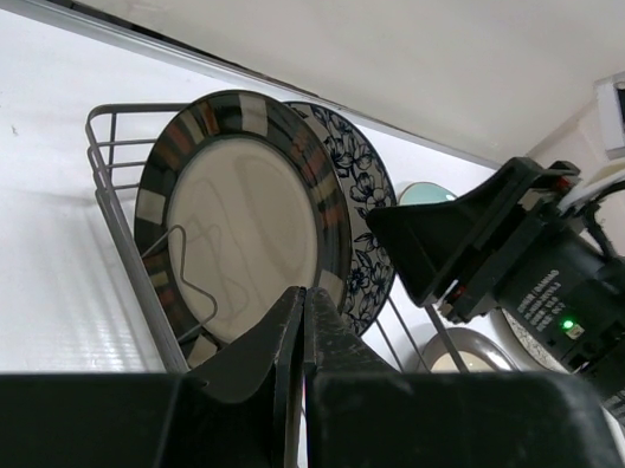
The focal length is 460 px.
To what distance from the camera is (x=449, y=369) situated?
0.56 meters

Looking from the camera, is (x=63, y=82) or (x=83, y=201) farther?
(x=63, y=82)

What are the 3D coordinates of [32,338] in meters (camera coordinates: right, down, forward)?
(-0.212, 0.079, 0.350)

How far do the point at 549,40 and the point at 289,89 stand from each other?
1.358 feet

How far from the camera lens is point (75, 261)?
39.6cm

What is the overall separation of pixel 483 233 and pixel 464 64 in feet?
1.93

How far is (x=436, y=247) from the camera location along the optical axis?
0.26 m

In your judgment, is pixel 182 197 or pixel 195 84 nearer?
pixel 182 197

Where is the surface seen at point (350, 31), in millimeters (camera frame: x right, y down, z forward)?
(53, -279, 641)

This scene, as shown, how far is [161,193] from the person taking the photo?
36.1 centimetres

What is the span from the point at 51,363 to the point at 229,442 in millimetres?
361

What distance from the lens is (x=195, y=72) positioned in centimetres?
59.8

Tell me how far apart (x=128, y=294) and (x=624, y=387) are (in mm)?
364

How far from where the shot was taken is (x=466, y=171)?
85.9 centimetres

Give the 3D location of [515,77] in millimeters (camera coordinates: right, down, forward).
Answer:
(341, -263, 772)

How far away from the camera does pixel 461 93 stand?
0.79 m

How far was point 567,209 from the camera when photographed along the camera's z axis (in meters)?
0.21

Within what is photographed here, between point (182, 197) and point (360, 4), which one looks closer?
point (182, 197)

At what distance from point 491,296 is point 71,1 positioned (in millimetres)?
565

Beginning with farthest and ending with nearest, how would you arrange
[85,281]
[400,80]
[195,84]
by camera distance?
1. [400,80]
2. [195,84]
3. [85,281]

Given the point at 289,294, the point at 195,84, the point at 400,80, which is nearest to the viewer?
the point at 289,294

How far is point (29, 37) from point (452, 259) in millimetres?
491

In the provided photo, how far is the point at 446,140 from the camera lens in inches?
35.10
